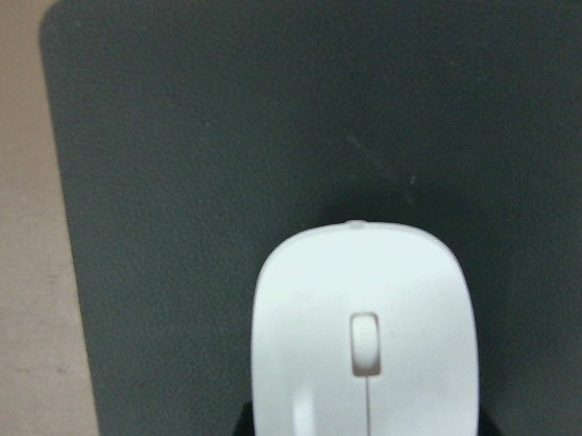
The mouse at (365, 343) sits 2.0 in from the gripper's fingertips.
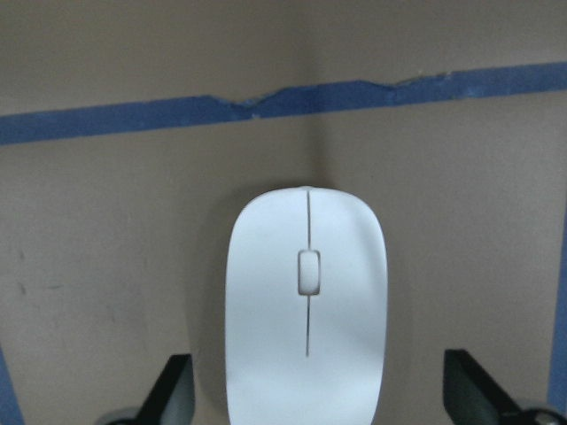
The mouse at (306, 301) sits 1.2 in from the gripper's fingertips.
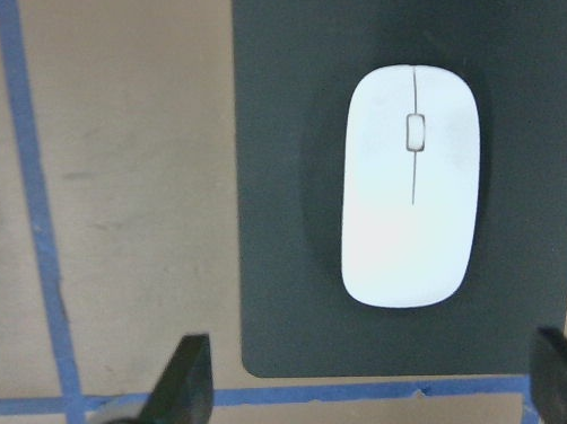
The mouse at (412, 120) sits 3.7 in from the gripper's fingertips.
